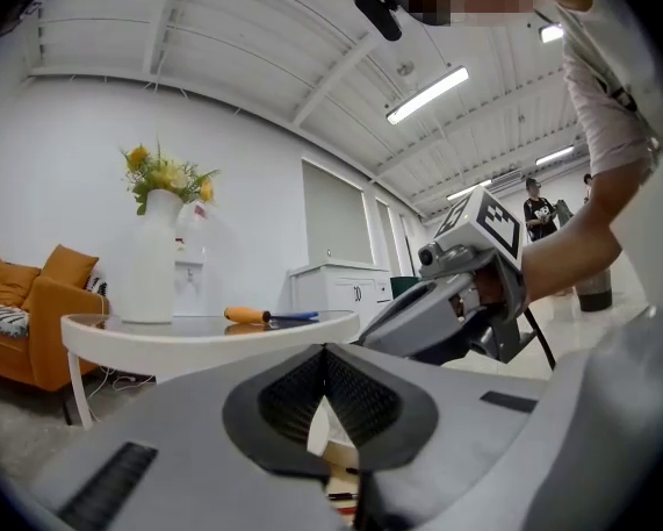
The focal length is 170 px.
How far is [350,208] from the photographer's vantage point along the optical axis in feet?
9.29

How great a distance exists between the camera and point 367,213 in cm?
318.8

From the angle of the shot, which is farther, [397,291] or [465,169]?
[465,169]

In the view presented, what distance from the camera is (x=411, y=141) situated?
8.397 ft

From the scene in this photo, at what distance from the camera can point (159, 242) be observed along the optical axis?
229mm

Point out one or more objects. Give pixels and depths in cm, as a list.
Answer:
- screwdriver [245,317]: 25.2 cm

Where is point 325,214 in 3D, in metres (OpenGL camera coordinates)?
(-0.078, 0.713, -2.368)

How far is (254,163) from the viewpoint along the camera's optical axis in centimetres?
164.0

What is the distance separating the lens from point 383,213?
3.79 m

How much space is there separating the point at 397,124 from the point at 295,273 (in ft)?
9.17

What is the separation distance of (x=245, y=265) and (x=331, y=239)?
1240 millimetres

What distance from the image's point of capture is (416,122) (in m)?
2.17

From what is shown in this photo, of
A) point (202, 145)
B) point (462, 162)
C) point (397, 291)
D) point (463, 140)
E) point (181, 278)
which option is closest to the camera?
point (181, 278)

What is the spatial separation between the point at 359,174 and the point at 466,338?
12.011 ft

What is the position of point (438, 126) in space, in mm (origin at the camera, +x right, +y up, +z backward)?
(1691, 2123, -2014)

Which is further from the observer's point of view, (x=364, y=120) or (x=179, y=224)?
(x=364, y=120)

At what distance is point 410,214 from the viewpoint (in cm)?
471.7

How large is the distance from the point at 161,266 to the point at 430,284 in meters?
0.40
